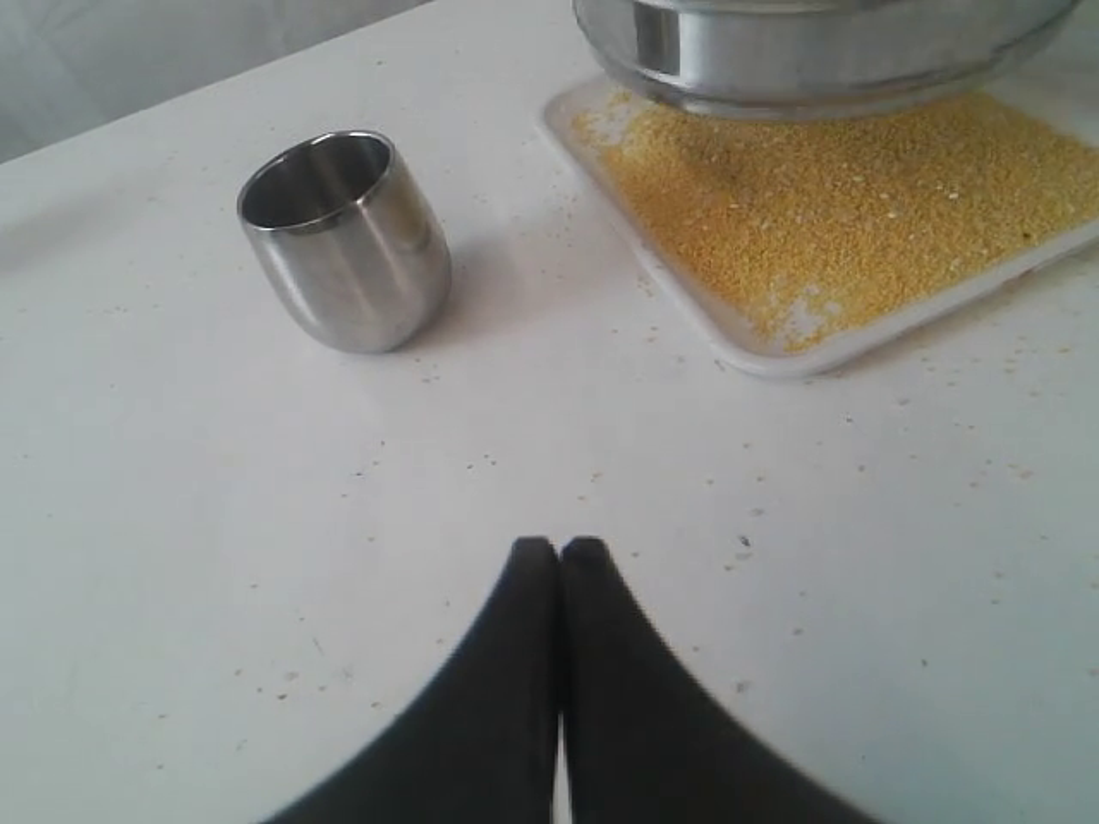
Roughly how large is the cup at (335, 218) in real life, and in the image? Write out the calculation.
Physical size ≈ 9.6 cm
Edges: (294, 146), (404, 340)
Size in pixels = √((404 − 294)² + (340 − 146)²) = 223 px
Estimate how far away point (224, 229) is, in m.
0.49
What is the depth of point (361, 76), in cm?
58.7
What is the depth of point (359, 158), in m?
0.36
